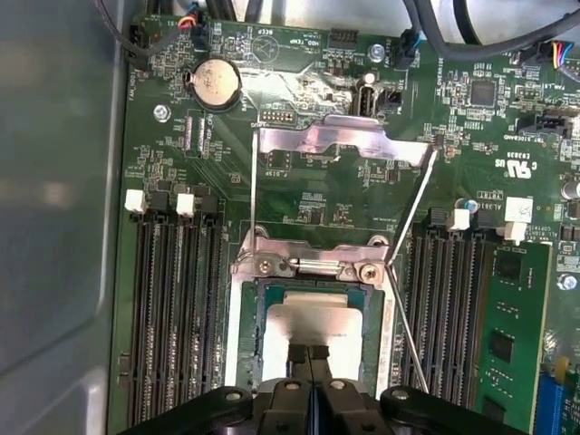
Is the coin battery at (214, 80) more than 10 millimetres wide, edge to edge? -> Yes
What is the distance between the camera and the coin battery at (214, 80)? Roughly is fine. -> 6 inches
